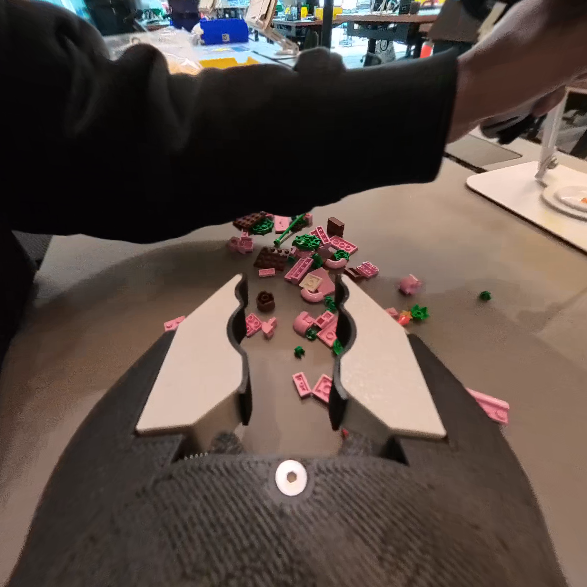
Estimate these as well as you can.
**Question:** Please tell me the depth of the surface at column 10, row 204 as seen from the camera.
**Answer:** Estimated at 22.3 cm.

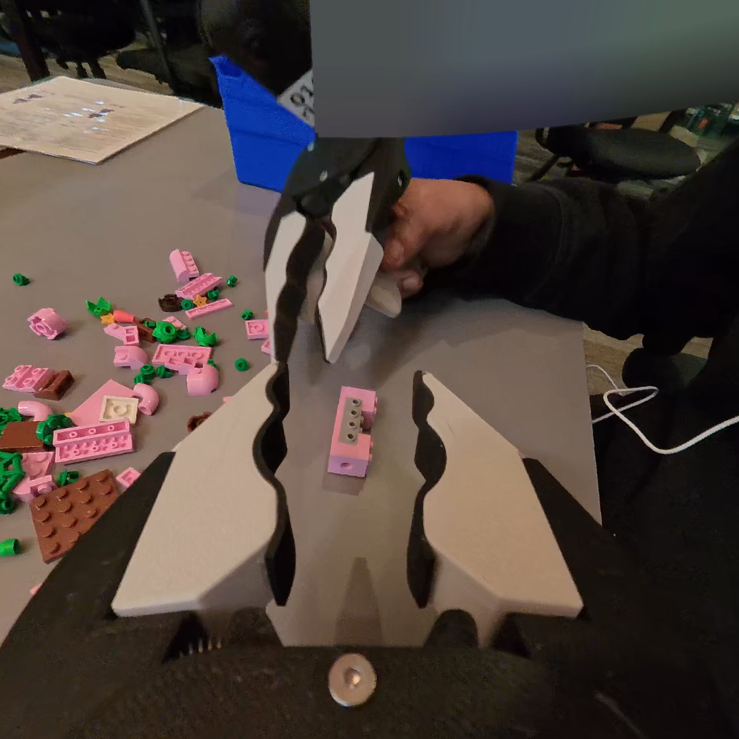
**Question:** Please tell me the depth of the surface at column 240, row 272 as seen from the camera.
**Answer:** Estimated at 32.9 cm.

